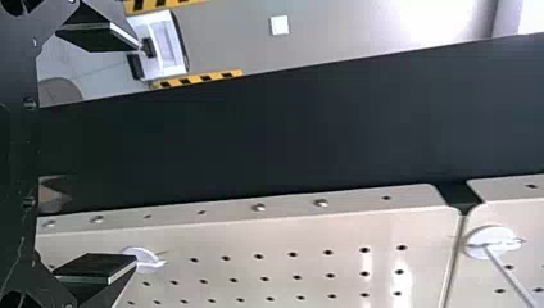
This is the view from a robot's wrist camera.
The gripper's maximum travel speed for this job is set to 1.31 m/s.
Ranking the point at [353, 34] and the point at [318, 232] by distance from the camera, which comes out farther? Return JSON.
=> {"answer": "point at [353, 34]"}
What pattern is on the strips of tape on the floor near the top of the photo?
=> The tape has alternating yellow and black markings.
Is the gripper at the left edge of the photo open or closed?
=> It is open.
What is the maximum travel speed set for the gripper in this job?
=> The maximum travel speed is set to 1.31 m/s.
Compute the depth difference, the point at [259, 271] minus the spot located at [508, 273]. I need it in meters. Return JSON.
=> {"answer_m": 0.059}
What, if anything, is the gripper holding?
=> The gripper is not holding anything.
